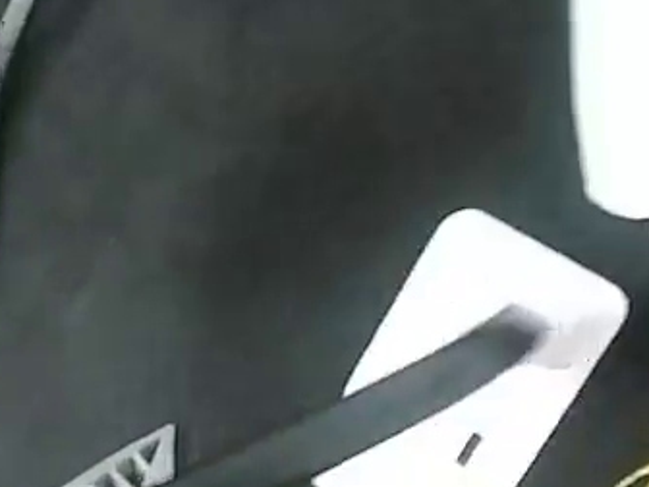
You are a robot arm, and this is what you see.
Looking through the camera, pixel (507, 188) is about 6.6 in away.
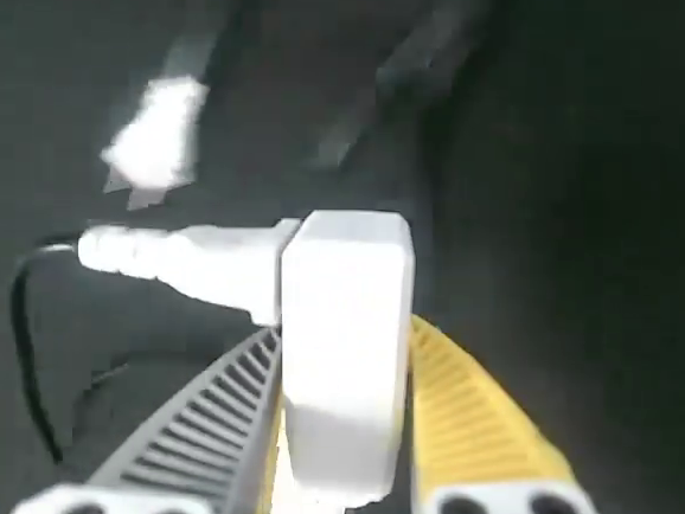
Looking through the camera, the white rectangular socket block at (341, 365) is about 4.3 in away.
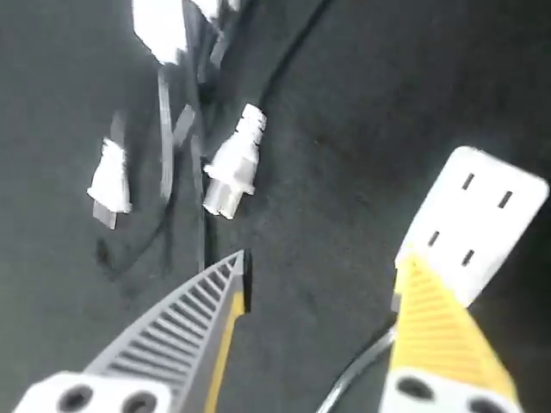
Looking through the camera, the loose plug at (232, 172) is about 8.8 in away.
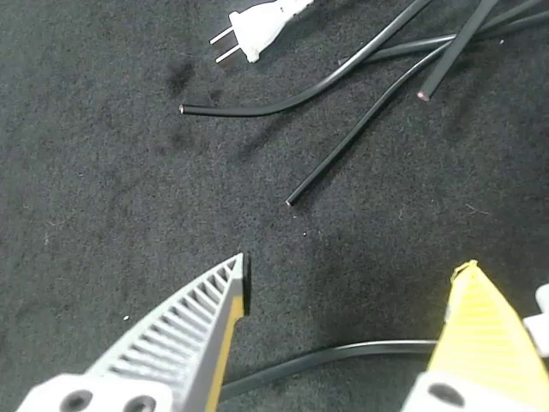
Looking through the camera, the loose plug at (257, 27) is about 9.2 in away.
